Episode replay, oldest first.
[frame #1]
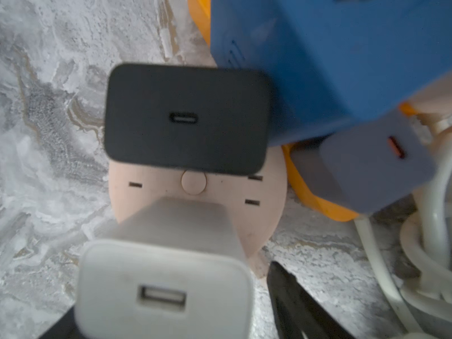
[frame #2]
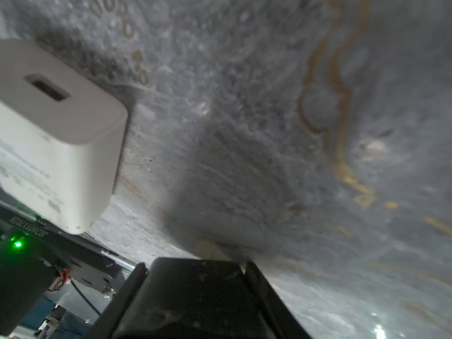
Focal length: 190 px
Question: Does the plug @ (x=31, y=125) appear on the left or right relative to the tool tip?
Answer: Left.

